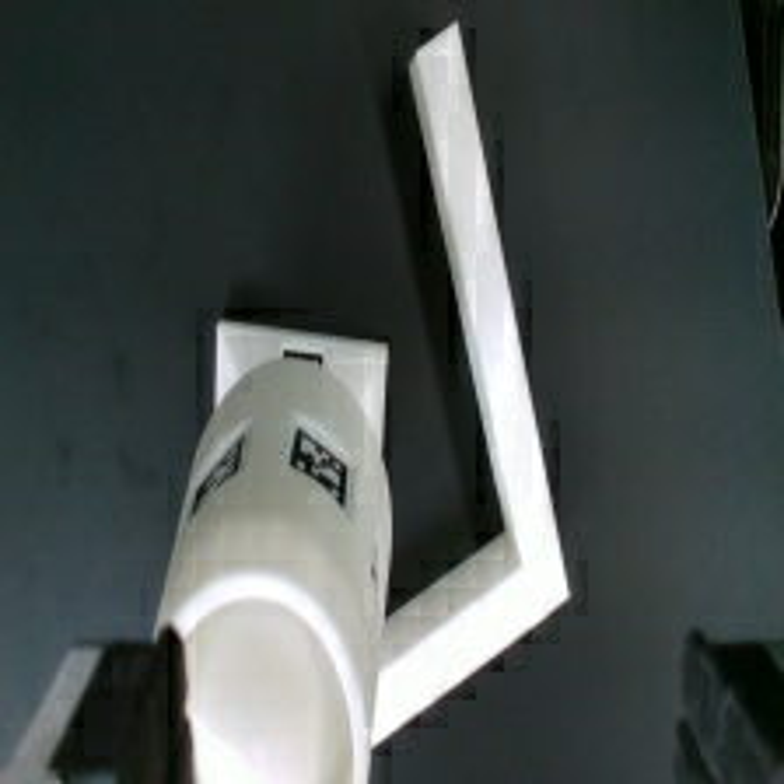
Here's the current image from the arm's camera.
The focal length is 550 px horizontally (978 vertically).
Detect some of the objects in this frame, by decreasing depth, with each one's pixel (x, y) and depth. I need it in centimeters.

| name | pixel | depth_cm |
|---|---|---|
| white L-shaped bar | [505, 589] | 28.1 |
| white rectangular base | [358, 365] | 27.7 |
| white cylindrical tube | [278, 575] | 14.3 |

